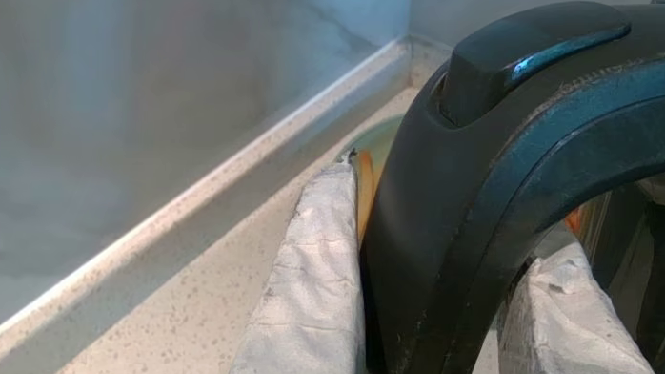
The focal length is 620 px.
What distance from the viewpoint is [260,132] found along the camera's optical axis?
0.456 m

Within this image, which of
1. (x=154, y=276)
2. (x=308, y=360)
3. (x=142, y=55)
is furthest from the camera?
(x=154, y=276)

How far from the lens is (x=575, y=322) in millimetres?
90

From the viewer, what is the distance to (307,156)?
494 mm

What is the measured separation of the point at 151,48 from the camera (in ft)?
1.140

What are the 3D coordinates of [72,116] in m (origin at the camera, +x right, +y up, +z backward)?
(-0.131, 0.035, -0.324)

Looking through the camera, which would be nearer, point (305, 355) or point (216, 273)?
point (305, 355)

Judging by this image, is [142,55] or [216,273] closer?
[142,55]

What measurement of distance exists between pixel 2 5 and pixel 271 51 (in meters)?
0.185

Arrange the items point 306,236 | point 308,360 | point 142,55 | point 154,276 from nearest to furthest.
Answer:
point 308,360, point 306,236, point 142,55, point 154,276

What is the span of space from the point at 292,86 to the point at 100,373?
23.5cm

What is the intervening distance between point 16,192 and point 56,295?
7.2 centimetres

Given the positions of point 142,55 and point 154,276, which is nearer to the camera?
point 142,55

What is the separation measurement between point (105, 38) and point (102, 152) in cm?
6.3

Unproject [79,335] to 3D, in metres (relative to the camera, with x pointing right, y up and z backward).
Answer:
(-0.149, -0.088, -0.369)

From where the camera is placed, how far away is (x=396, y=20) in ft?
1.750

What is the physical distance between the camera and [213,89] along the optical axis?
1.309ft

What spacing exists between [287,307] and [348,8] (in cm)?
41.1

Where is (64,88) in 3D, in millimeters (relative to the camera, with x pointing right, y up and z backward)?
(-131, 48, -314)

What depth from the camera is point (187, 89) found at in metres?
0.381

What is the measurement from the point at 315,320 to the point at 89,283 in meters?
0.308

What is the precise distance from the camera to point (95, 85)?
326 millimetres

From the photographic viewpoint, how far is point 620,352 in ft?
0.275
